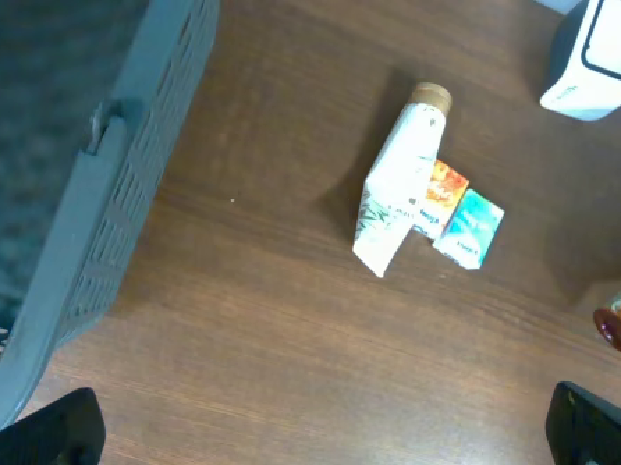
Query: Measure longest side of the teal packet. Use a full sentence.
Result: At its longest, the teal packet measures roughly 7.7 centimetres.
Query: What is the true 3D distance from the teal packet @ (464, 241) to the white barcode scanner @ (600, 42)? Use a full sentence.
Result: The distance separating the teal packet @ (464, 241) and the white barcode scanner @ (600, 42) is roughly 28.2 centimetres.
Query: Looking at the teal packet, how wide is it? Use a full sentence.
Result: For the teal packet, the width is 5.2 centimetres.
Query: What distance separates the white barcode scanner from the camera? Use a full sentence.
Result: The distance from the camera to the white barcode scanner is 51.1 centimetres.
